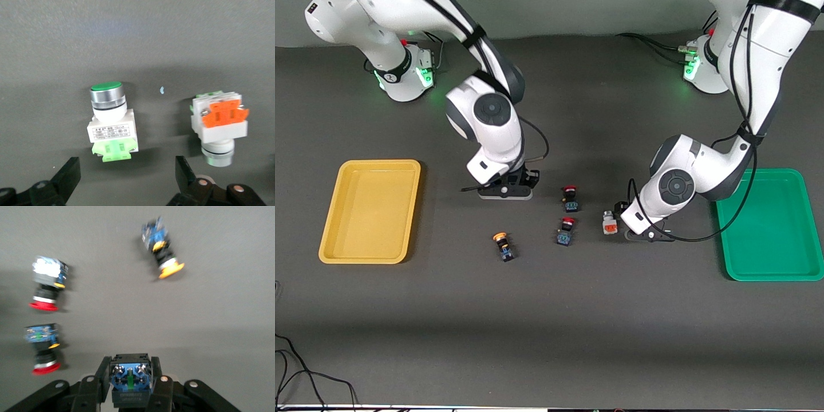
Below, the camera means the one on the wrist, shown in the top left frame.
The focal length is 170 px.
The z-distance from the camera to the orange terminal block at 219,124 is 13 cm.
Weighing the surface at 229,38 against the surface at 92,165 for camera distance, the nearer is the surface at 229,38.
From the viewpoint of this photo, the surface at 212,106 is 13 cm away.
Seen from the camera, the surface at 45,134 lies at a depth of 16 cm.
